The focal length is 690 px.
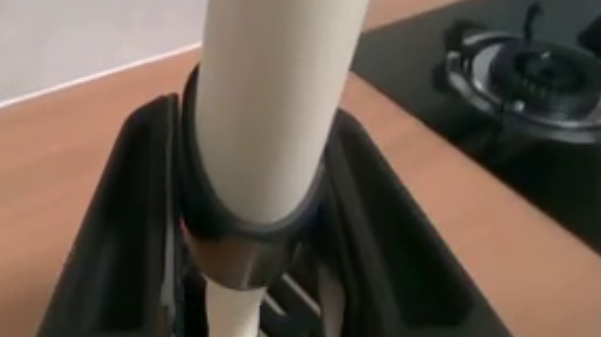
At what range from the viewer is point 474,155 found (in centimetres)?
67.2

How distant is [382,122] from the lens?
2.258ft

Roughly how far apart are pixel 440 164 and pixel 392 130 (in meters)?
0.057

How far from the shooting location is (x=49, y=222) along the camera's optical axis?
52.6 centimetres

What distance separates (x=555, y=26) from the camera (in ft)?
2.895

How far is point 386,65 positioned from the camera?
2.507ft

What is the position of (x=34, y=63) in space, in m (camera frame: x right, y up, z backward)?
(-0.264, 0.105, -0.642)

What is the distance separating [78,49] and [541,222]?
0.460m

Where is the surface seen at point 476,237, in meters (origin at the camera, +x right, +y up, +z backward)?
(0.140, -0.056, -0.591)

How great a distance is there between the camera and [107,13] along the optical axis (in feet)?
2.168

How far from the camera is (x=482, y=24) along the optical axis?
858 mm

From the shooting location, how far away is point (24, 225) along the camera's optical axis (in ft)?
1.706

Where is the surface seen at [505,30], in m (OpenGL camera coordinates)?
(0.237, 0.165, -0.853)

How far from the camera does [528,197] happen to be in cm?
63.8
